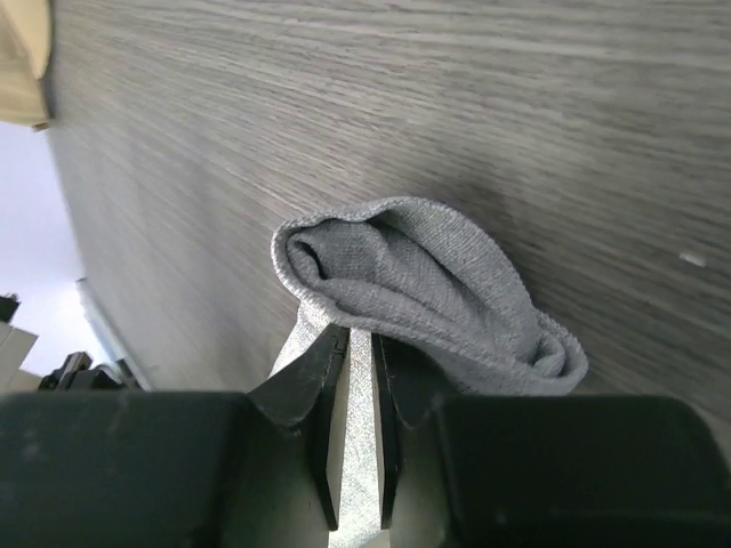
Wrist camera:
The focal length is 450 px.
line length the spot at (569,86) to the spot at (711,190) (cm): 3
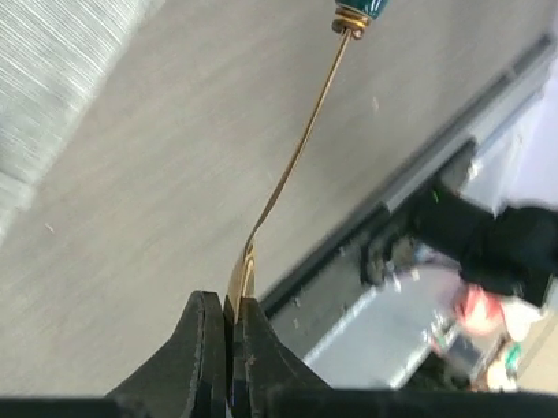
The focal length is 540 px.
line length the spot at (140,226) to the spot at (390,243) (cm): 32
